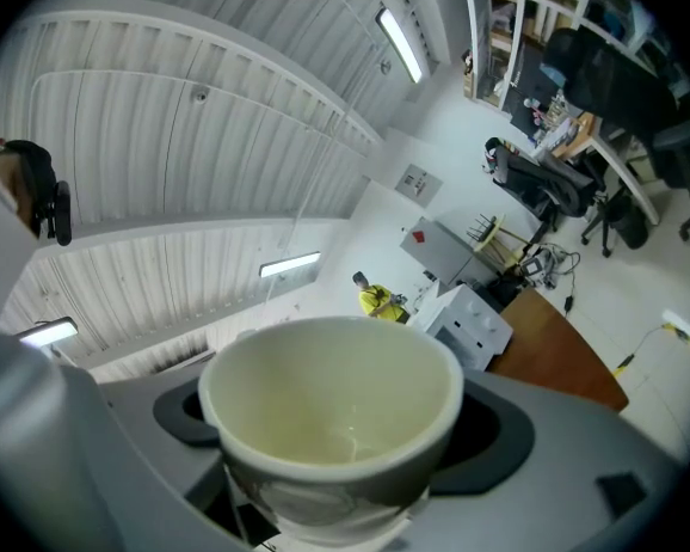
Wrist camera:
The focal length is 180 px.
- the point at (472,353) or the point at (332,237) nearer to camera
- the point at (472,353)
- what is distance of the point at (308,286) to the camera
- around 13 ft
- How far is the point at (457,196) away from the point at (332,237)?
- around 8 ft
